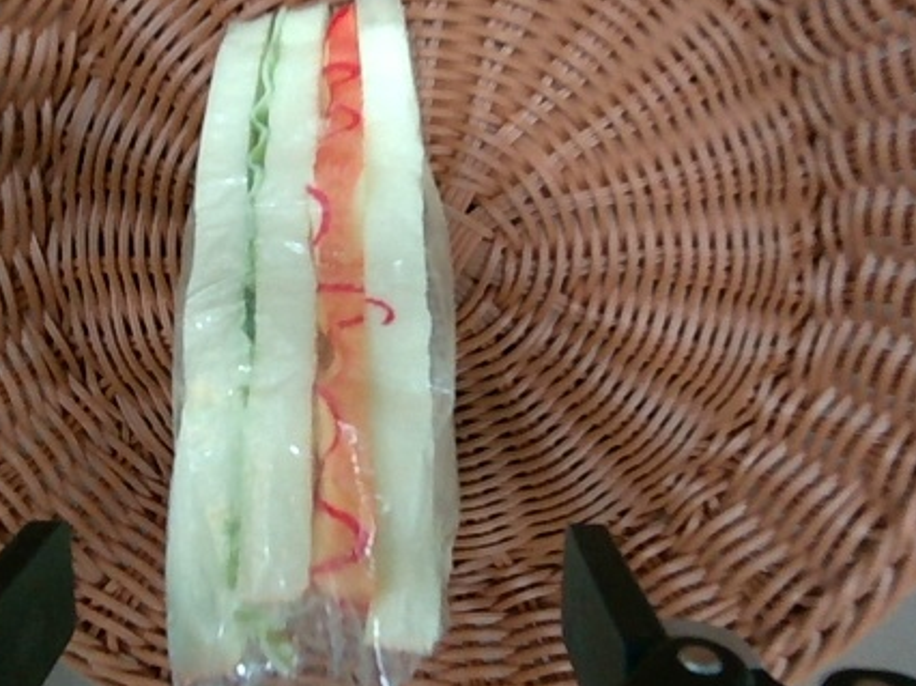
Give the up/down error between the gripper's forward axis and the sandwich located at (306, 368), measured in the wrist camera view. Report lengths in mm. 35 millimetres up
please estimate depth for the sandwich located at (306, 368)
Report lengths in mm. 153 millimetres
